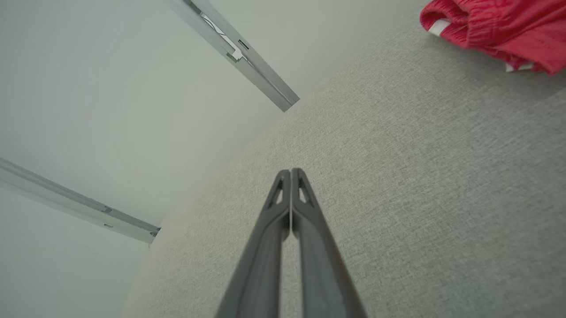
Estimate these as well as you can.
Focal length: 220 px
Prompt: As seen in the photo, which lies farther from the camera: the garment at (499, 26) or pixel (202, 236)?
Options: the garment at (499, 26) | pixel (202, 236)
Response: pixel (202, 236)

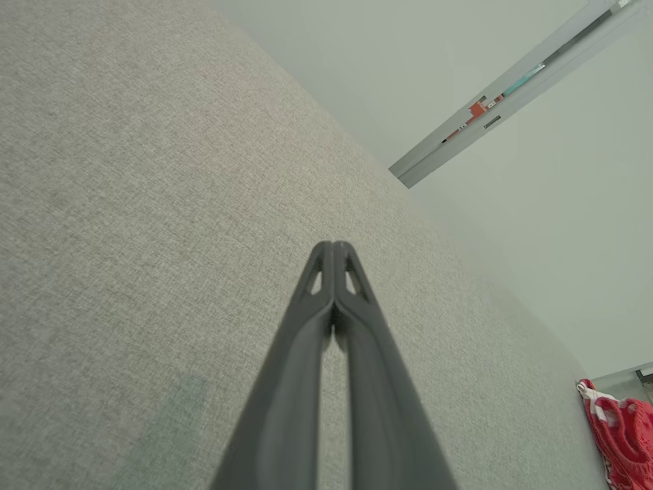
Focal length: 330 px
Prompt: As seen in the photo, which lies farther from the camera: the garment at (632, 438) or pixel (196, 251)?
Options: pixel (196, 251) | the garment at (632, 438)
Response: the garment at (632, 438)

